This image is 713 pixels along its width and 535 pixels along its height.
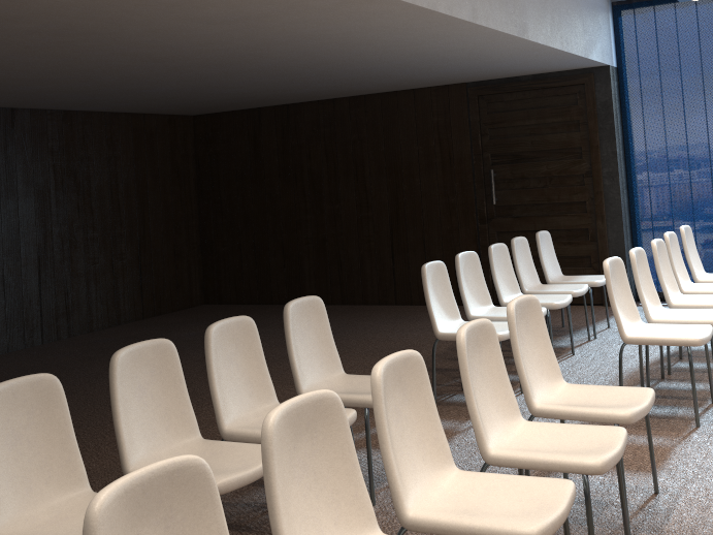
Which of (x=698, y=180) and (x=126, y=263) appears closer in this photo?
(x=698, y=180)

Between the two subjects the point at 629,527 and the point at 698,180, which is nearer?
the point at 629,527

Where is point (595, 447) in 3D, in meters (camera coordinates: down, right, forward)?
(0.64, 0.86, 3.37)

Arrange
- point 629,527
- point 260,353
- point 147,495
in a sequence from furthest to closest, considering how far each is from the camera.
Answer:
point 260,353, point 629,527, point 147,495

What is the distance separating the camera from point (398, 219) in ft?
34.2

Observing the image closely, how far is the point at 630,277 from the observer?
9.37 m

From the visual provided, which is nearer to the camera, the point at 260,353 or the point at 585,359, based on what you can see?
the point at 260,353

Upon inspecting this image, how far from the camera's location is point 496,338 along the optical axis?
3691mm

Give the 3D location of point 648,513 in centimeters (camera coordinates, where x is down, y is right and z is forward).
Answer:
(101, 122, 396)

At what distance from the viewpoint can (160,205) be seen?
11.2 m

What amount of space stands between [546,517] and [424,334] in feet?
19.2

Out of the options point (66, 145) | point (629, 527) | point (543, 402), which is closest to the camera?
point (629, 527)

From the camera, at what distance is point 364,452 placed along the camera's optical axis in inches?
201

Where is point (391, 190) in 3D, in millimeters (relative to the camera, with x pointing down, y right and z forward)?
(-886, 405, 10424)

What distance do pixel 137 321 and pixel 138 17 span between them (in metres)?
6.40

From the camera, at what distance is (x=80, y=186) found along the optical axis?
10.1 meters

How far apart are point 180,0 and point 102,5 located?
0.40 metres

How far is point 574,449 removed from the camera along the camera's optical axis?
3.38m

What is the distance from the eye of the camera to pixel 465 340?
134 inches

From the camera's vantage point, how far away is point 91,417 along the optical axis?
6.36 meters

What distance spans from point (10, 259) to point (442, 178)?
15.1 feet

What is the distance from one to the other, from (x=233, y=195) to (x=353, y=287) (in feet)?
6.68

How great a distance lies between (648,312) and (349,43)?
2.75m
